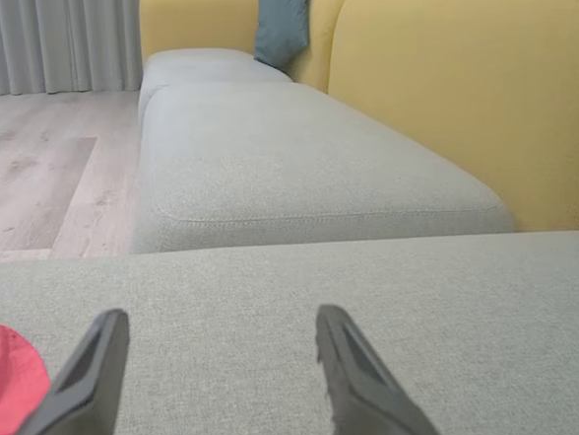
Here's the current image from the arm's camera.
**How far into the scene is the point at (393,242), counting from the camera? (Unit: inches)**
20.9 in from the camera.

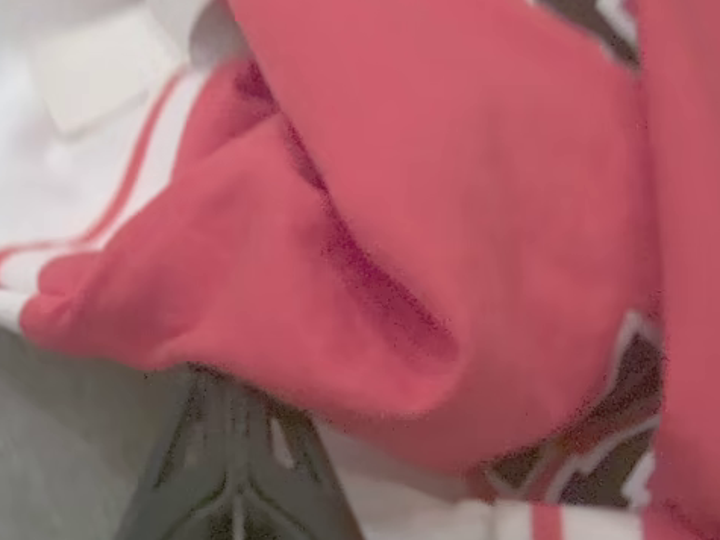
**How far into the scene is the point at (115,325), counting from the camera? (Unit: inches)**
4.2 in from the camera.

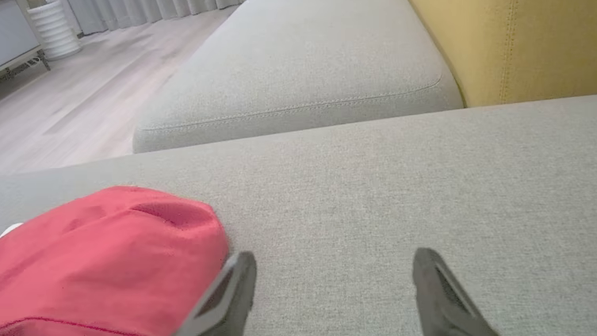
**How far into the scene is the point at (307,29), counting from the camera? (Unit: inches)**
34.4 in from the camera.

